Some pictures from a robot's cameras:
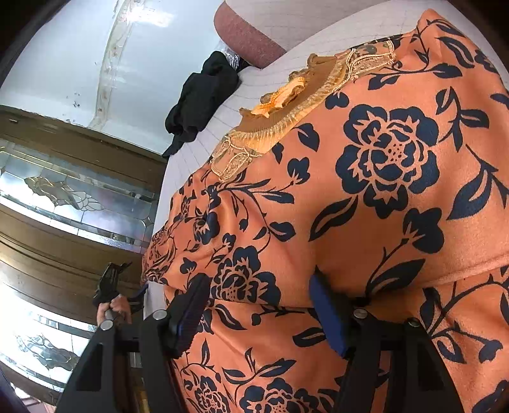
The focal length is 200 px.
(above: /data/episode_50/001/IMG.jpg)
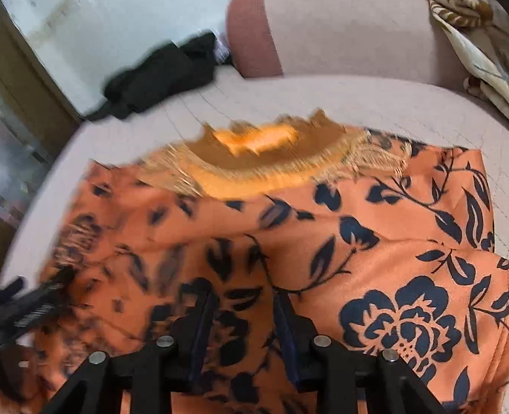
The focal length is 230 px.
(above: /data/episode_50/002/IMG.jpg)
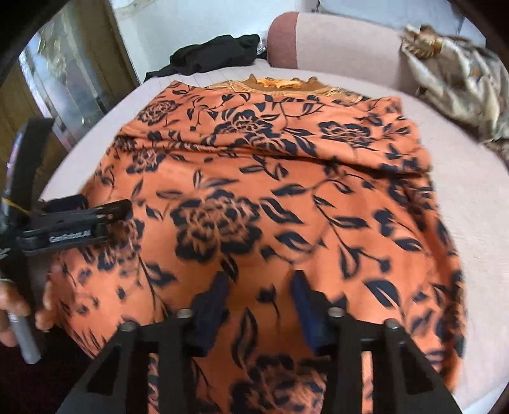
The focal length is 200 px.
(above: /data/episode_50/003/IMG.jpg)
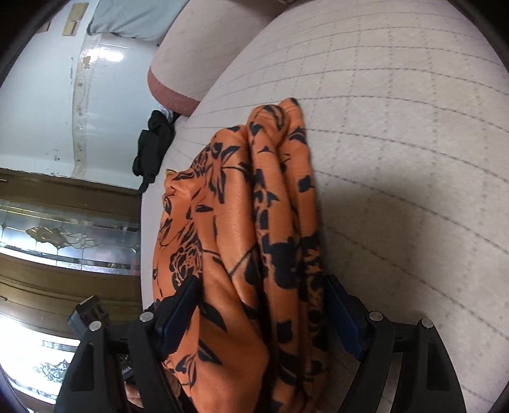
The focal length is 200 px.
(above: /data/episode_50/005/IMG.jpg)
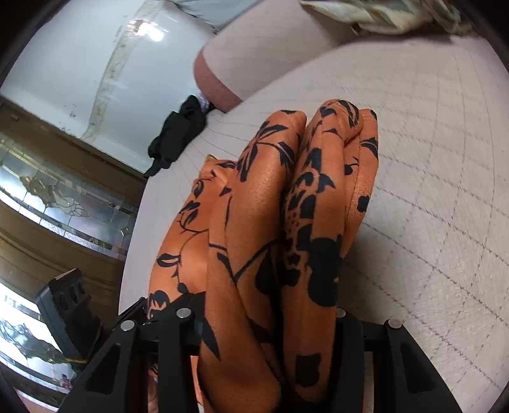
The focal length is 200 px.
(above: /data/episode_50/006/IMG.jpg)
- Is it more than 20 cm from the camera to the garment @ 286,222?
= nope
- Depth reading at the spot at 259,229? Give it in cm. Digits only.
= 7.0
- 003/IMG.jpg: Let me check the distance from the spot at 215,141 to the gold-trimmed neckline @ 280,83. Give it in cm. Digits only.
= 21.5
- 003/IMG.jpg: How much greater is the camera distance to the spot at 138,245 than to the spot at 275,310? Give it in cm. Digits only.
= 3.4
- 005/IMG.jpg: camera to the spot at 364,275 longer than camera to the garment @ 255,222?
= nope
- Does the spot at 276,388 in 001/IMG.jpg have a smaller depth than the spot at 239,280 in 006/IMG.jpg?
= nope
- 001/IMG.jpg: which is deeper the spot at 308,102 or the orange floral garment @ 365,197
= spot at 308,102
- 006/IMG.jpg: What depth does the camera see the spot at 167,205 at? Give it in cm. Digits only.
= 44.8
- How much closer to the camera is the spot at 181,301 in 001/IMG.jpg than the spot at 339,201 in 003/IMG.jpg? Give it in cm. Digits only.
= 5.8
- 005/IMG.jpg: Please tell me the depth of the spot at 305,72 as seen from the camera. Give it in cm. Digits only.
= 12.7
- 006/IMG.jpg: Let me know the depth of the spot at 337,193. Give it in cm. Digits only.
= 6.7
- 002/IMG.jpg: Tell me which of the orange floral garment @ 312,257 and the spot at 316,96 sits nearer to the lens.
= orange floral garment @ 312,257
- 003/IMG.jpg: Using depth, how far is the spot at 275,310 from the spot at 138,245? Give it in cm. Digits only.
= 11.8
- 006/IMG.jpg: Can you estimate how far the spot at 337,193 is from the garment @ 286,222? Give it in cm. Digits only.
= 2.2
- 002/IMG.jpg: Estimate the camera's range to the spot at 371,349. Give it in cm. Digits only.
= 9.6
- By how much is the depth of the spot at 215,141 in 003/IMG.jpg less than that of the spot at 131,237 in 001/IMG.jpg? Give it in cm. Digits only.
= 65.6
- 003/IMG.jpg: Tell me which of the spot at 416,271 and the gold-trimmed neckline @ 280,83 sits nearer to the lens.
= spot at 416,271
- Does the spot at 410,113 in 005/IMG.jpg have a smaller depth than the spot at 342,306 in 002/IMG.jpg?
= yep
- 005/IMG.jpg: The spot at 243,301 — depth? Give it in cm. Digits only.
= 9.4
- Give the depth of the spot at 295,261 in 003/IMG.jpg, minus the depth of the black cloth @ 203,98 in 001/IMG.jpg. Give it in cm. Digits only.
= -25.9
